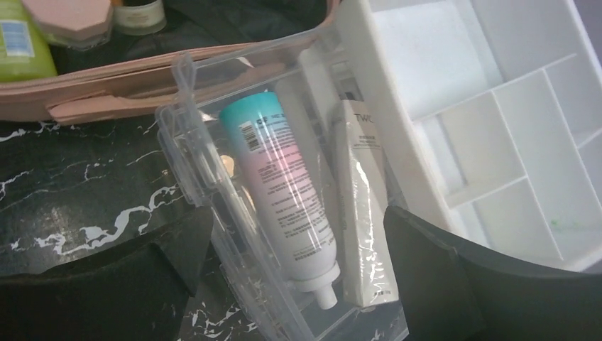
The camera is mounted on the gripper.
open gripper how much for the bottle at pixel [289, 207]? Measured across, the bottle at pixel [289, 207] comes to 1.7 inches.
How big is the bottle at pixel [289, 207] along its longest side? The real-world length of the bottle at pixel [289, 207] comes to approximately 6.1 inches.
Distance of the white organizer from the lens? The white organizer is at a depth of 10.6 inches.
